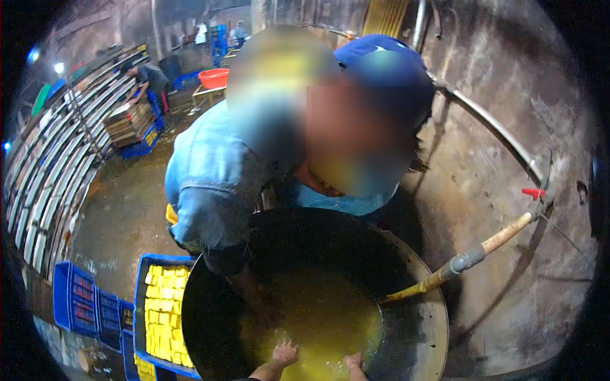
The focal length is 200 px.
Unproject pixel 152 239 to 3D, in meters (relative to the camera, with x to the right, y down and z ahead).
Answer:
(-1.477, 0.460, 1.442)

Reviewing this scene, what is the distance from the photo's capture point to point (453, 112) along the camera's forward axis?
609 mm

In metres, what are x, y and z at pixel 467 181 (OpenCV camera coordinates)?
(0.656, -0.045, 0.584)

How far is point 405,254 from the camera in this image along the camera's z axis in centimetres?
42.6

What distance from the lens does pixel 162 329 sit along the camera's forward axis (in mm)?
482

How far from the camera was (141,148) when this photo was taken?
204.0cm

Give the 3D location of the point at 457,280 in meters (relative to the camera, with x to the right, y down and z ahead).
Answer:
(0.566, 0.324, 0.505)

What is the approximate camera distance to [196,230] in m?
0.253

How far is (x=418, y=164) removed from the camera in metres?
0.257

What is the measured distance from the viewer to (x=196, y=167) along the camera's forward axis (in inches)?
8.92

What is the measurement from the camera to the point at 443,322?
286 millimetres

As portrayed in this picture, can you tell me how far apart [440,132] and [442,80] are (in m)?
0.243

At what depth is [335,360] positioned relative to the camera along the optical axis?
507mm
